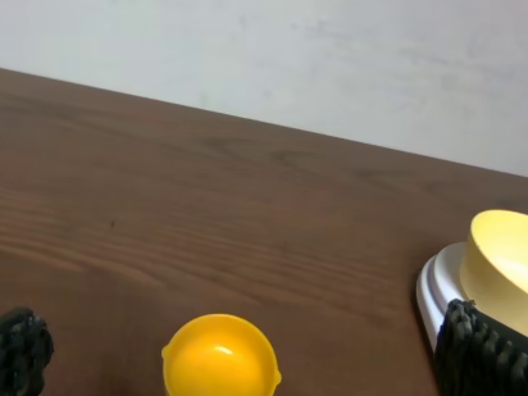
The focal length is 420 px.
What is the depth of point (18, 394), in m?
0.087
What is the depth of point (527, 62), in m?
0.558
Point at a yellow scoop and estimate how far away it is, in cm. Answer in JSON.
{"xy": [222, 376], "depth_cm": 25.2}
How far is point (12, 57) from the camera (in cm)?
58.2
